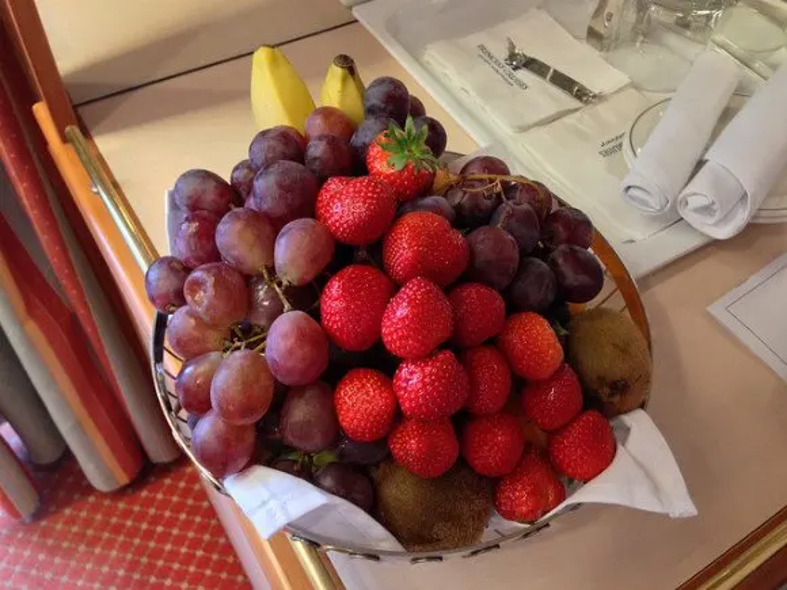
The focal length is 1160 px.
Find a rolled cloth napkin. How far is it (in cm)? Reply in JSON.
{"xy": [681, 134], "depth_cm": 79.8}
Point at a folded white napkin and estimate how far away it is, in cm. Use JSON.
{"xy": [354, 528], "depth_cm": 58.2}
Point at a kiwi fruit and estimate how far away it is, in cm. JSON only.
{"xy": [433, 506], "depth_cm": 58.3}
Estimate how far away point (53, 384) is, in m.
1.03
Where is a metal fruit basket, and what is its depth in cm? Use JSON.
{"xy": [171, 366], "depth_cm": 67.5}
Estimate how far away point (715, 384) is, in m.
0.71
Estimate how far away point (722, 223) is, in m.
0.78
